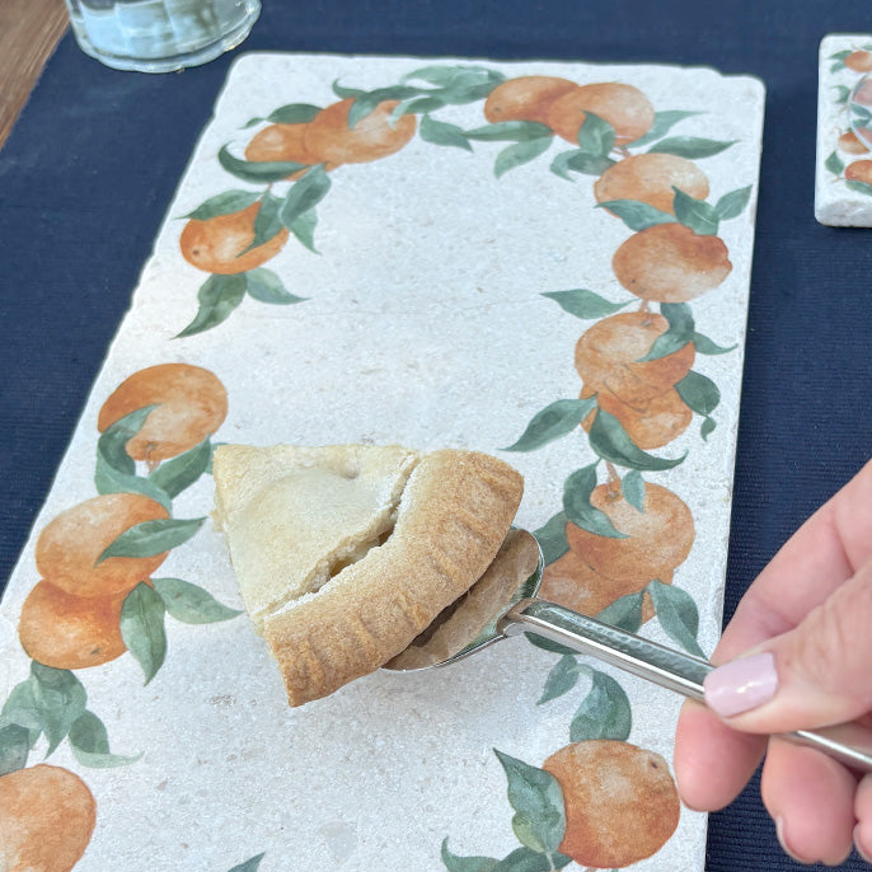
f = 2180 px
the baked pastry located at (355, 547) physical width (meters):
0.081
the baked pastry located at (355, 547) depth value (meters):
0.604
